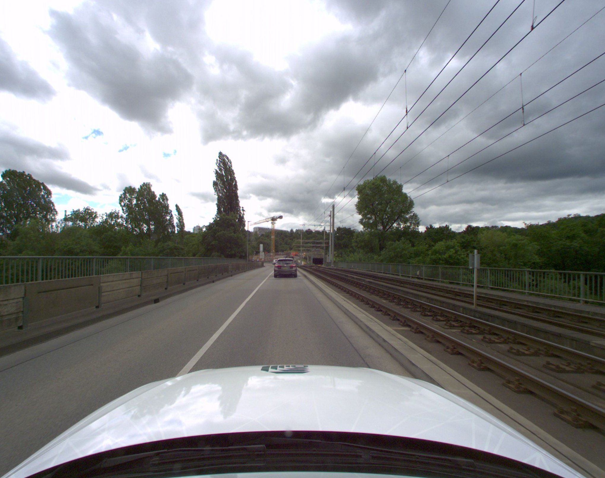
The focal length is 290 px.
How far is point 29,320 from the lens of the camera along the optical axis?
15.9 ft

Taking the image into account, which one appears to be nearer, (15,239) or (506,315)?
(506,315)

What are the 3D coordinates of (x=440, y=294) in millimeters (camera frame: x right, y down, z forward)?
(5282, 2143, 11460)

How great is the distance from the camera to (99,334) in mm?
5308

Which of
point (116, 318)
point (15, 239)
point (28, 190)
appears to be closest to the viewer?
point (116, 318)

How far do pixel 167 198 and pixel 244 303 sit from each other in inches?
2768

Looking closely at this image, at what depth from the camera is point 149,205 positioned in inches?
2650

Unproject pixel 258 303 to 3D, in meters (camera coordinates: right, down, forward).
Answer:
(-1.47, 2.07, 9.24)

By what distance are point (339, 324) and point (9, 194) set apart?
100855 mm

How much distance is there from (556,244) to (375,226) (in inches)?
1484

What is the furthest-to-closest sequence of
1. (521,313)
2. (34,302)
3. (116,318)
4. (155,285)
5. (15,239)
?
(15,239) → (155,285) → (521,313) → (116,318) → (34,302)

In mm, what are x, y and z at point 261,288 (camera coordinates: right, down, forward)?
(-1982, 2358, 13559)

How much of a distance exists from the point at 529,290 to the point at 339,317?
9.11 m

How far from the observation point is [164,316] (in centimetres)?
720

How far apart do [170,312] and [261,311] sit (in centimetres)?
251

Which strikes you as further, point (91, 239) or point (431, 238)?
point (431, 238)

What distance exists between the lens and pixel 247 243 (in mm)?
56798

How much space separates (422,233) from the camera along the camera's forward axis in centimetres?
7685

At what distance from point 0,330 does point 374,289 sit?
12.3 meters

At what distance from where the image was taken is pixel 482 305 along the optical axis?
29.7 ft

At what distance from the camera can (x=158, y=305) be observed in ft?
28.5

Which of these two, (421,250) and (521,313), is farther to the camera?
(421,250)

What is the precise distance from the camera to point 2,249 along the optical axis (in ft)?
226
